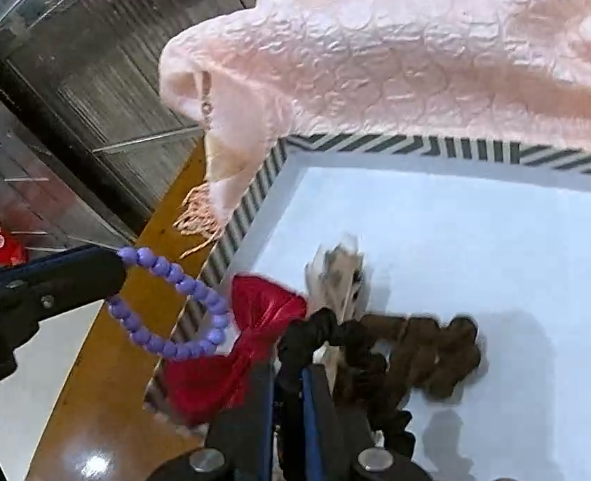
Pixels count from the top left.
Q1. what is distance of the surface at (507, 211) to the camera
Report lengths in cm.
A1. Close to 25.5 centimeters.

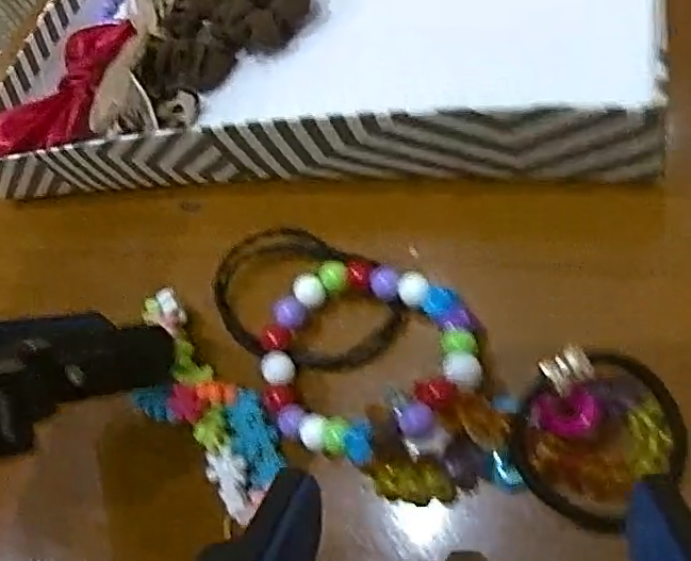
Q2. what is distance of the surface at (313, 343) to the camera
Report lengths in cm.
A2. Close to 20.3 centimeters.

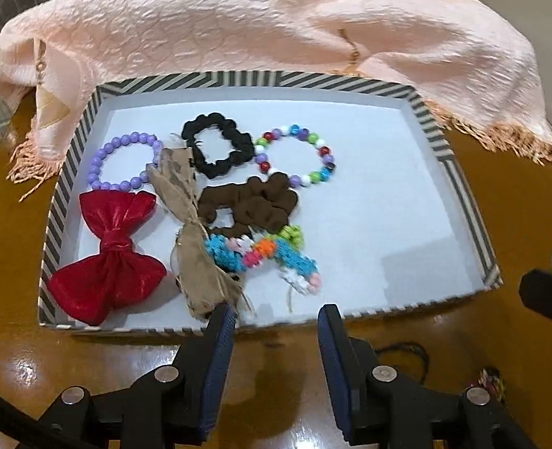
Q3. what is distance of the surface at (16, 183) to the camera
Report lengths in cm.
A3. Close to 24.0 centimeters.

